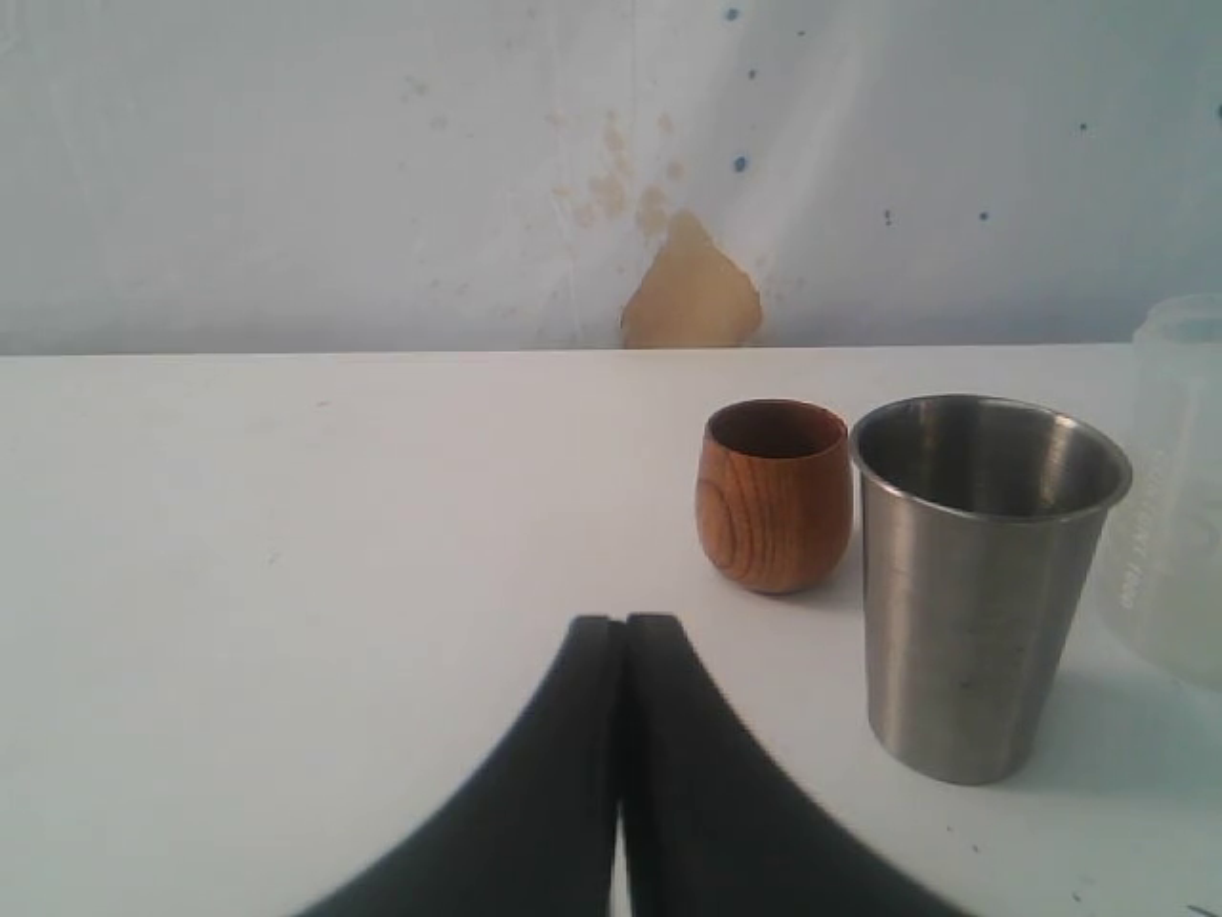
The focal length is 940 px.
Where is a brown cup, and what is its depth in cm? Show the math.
Position in the image: (774, 486)
Opposite edges: (775, 400), (775, 593)
Size in pixels = 593 - 400 = 193 px
Physical size ≈ 9.1 cm
Depth = focal length · physical size / size in pixels = 940 · 9.1 / 193 = 44.3 cm
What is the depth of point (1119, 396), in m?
0.63
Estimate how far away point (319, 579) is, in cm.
46.7
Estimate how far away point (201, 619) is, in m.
0.44
